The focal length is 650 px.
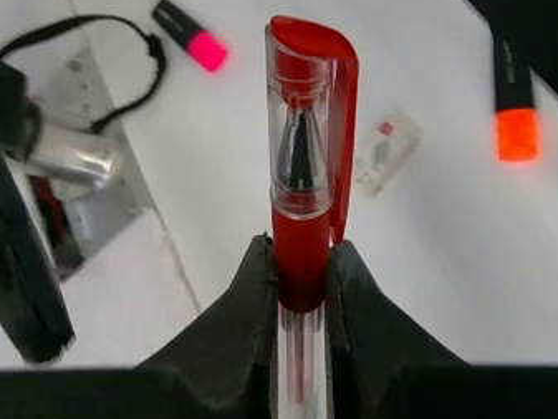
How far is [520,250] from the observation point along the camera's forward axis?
42.3 cm

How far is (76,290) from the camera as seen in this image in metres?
0.621

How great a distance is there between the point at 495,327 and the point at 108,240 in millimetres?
351

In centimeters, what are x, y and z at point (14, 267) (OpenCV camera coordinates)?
(-2.8, 0.6, 7.2)

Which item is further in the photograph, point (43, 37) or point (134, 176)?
point (43, 37)

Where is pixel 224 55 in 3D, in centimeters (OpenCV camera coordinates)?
(-4.8, -13.7, 57.2)

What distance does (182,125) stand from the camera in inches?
23.29

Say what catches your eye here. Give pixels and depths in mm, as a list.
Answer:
- orange highlighter (515, 125): 421 mm
- pink highlighter (191, 38): 582 mm
- eraser (386, 151): 469 mm
- red pen (308, 168): 102 mm

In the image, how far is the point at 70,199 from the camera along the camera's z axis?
621mm

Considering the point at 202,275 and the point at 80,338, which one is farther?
the point at 80,338

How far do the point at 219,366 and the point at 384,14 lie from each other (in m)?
0.463

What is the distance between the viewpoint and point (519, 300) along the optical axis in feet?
1.378

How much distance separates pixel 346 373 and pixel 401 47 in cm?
43.9

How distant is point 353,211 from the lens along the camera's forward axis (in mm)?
490

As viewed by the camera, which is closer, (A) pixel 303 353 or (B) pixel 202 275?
(A) pixel 303 353

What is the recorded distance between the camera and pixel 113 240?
60.6 cm

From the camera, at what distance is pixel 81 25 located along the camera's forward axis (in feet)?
2.234

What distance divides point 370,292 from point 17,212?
0.190ft
